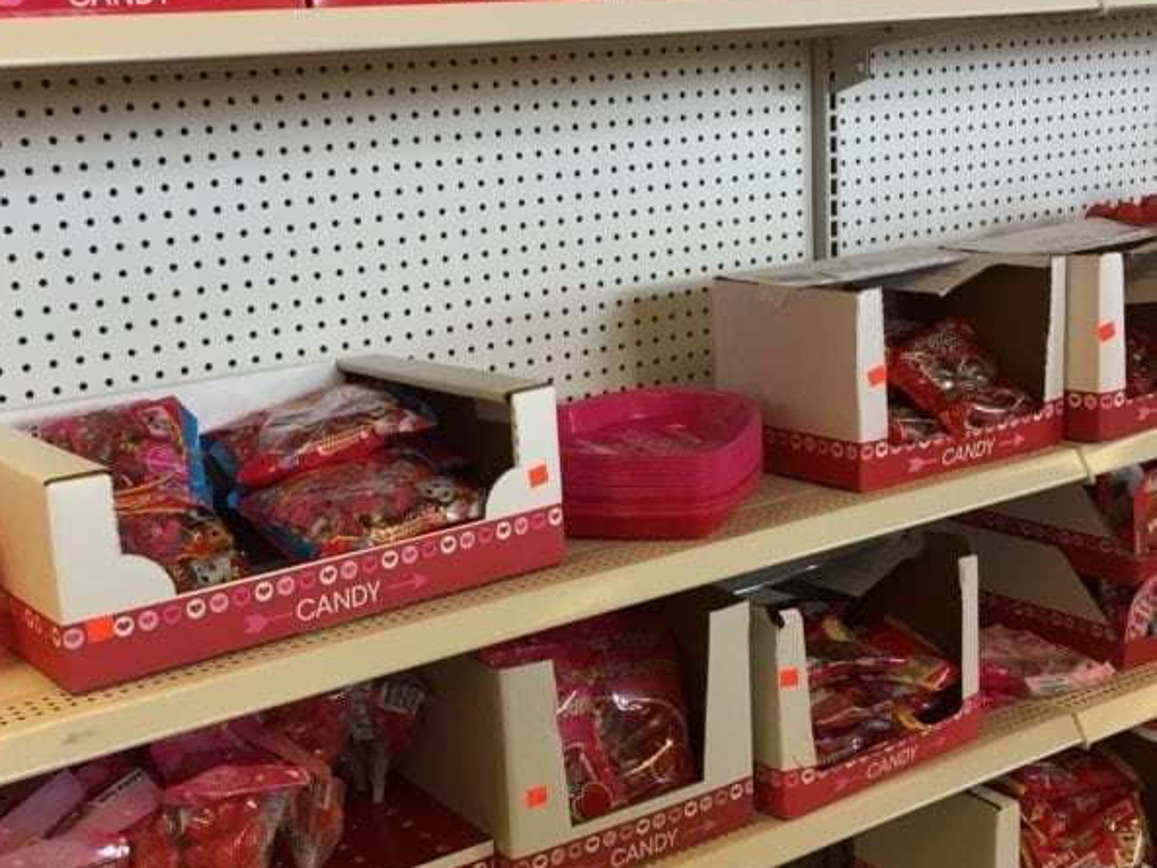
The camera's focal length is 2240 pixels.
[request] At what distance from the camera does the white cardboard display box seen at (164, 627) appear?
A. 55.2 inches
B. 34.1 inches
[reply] A
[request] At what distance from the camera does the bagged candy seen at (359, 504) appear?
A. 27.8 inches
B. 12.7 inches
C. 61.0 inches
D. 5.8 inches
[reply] C
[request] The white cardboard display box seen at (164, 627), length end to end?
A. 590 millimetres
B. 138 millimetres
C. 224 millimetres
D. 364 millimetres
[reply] D
